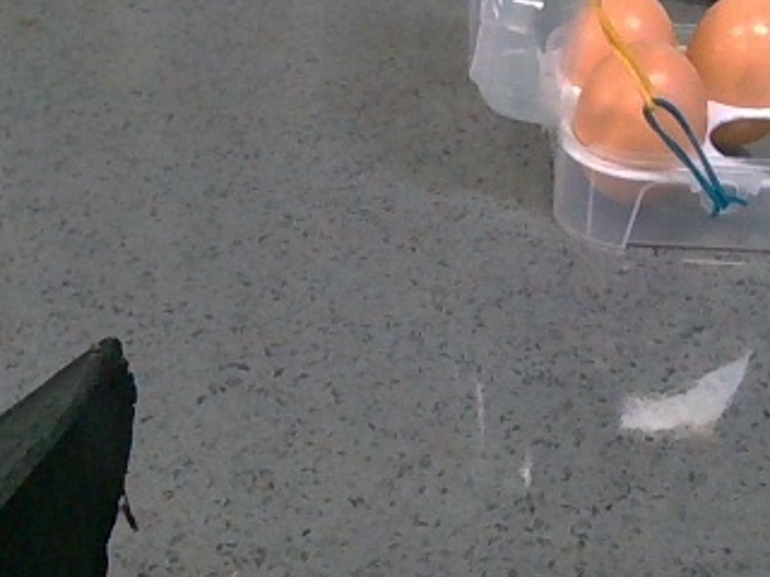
Query: How far does the egg located at column 638, row 18 sit to either side of the jaws? Round it.
Result: 6 cm right
Query: Still short of the egg located at column 638, row 18 after the jaws advance 10 cm straight ahead? Yes or no?
Result: Yes
